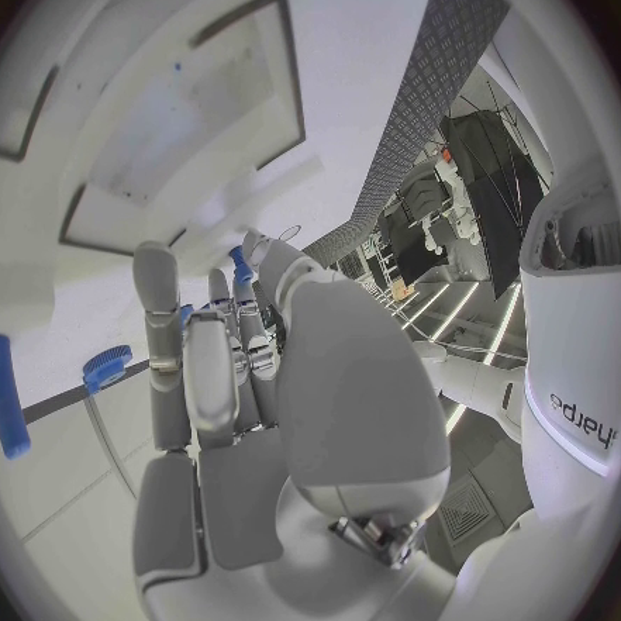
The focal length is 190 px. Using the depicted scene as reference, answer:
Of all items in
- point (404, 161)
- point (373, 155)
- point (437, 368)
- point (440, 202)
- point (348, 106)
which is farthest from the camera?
point (440, 202)

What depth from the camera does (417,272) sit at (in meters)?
2.678

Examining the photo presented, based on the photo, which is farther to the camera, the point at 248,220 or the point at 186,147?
the point at 248,220

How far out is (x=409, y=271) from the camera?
104.67 inches

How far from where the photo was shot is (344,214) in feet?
0.707

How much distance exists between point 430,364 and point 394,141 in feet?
1.392

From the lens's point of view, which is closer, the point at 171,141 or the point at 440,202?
the point at 171,141

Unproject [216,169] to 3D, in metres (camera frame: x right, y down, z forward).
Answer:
(-0.027, -0.034, 0.046)

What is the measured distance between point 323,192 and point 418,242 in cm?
299.5

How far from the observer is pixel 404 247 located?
8.289 ft

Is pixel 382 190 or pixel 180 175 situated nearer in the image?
pixel 180 175

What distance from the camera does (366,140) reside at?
10.0 centimetres

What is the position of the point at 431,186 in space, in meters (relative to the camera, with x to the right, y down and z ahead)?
(1.083, -0.871, 1.358)

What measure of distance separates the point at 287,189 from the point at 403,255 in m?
2.892

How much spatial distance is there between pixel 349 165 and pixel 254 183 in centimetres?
7.5

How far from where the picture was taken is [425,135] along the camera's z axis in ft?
0.428

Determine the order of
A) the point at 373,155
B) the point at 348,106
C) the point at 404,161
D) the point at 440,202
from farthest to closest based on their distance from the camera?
1. the point at 440,202
2. the point at 404,161
3. the point at 373,155
4. the point at 348,106

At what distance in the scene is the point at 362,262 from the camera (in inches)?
99.33

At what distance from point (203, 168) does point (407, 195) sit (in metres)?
1.872

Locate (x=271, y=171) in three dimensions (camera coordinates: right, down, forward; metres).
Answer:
(-0.017, -0.051, 0.077)

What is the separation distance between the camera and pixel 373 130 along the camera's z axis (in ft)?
0.305

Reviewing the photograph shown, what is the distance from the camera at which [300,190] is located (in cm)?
10.9

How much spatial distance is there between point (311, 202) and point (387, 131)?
2.86 inches
